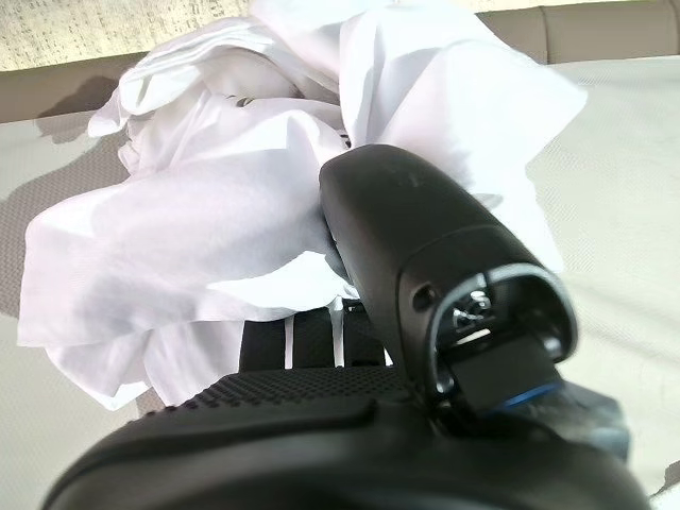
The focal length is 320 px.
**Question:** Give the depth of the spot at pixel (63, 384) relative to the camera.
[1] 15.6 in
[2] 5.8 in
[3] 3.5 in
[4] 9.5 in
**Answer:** 4

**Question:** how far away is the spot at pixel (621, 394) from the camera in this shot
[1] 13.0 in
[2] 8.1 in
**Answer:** 1

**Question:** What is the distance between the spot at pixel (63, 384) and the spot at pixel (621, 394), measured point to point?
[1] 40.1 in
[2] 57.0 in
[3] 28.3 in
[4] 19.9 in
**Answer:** 4

